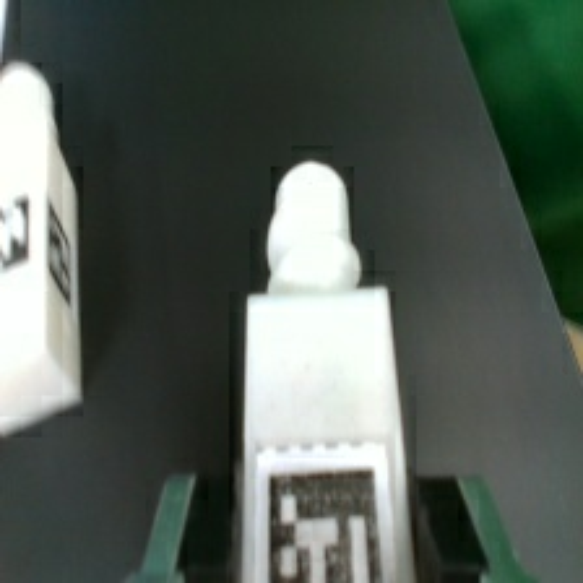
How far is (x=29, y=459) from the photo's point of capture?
15.6 cm

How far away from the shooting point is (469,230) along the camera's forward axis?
0.192m

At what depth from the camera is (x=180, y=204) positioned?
0.626 feet

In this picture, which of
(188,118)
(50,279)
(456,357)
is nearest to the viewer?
(50,279)

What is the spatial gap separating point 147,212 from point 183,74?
0.051m

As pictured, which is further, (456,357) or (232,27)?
(232,27)

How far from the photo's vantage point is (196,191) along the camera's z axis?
0.193m

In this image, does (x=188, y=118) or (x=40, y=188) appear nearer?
(x=40, y=188)

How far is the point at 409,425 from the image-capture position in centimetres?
16.4

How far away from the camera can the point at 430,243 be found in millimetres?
189

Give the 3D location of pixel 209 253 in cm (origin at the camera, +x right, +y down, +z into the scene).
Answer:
(-3.9, -0.8, 18.4)

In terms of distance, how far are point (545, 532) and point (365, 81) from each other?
140 millimetres

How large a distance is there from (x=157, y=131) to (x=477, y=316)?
0.515ft

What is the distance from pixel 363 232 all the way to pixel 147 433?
0.104 metres

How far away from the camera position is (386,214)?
19.3 centimetres

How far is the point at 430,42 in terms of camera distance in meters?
0.226

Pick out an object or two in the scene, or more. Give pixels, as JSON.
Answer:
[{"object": "leg", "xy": [318, 391]}]

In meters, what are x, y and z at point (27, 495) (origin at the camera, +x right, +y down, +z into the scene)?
(-0.100, 0.044, 0.153)
